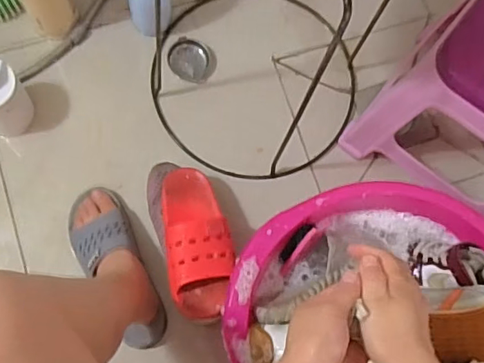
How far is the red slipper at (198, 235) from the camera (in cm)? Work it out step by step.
Edges: (186, 167), (208, 321)
Real span across the line of sight ≈ 22.3 cm
Apparent span = sqrt((208 - 186)^2 + (321 - 167)^2) = 156 px
Focal length ≈ 510 px
Distance from the camera = focal length * real span / apparent span = 510 * 22.3 / 156 = 72.9 cm
